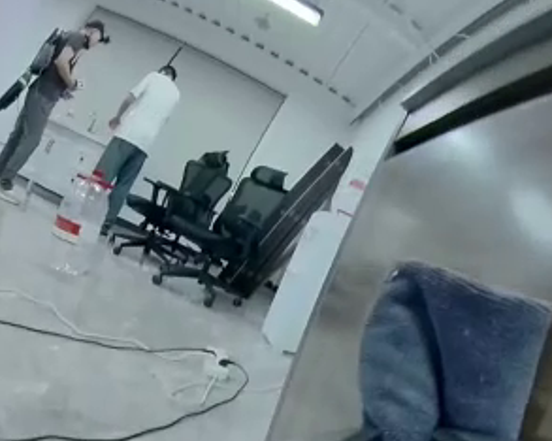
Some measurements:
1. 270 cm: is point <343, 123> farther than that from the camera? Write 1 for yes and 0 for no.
1
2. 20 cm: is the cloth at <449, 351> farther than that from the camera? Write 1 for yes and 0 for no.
0
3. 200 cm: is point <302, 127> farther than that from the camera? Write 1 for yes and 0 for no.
1
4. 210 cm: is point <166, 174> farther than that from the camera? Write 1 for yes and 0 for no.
1
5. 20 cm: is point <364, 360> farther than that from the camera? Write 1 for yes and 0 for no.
0
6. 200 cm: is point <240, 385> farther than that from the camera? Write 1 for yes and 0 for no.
0
